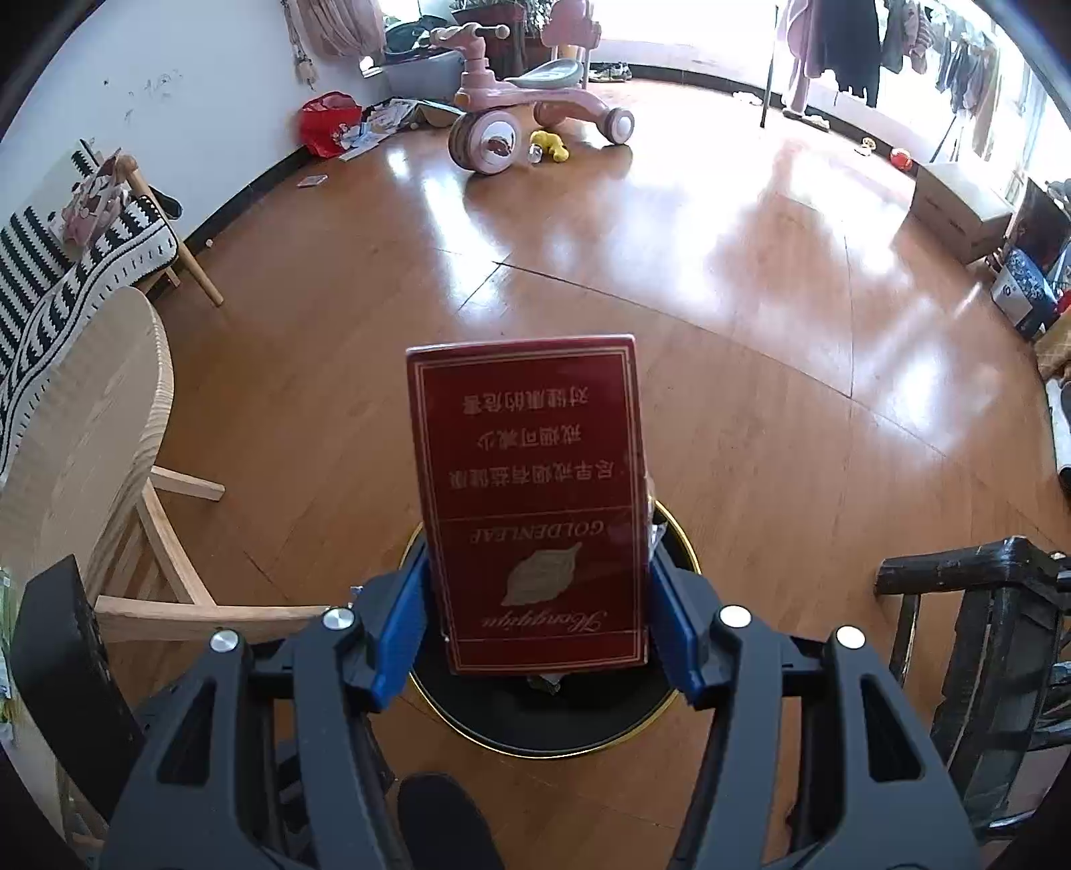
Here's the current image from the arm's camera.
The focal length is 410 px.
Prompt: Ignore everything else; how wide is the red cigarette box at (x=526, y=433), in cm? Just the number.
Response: 5.4

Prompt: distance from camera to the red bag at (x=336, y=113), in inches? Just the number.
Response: 53.4

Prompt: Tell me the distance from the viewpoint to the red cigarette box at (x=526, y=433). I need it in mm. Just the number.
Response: 94

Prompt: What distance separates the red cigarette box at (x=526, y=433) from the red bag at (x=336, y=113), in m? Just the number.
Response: 2.272

